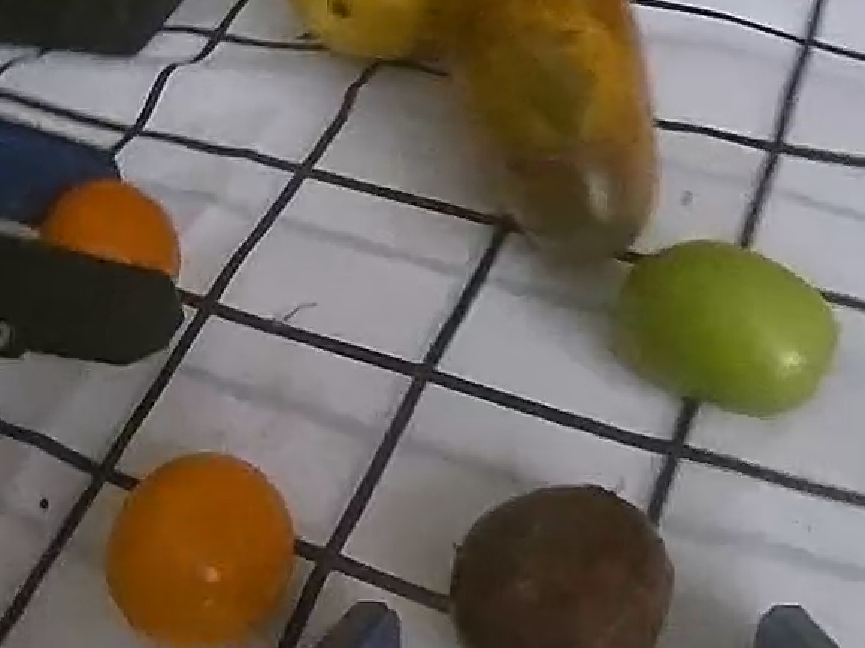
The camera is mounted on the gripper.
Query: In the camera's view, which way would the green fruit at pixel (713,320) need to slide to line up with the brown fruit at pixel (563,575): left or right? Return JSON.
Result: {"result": "left"}
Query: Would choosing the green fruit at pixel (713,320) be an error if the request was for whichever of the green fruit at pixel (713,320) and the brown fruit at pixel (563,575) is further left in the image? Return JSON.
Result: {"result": "yes"}
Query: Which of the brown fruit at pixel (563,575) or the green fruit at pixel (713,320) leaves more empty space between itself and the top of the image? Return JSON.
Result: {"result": "the brown fruit"}
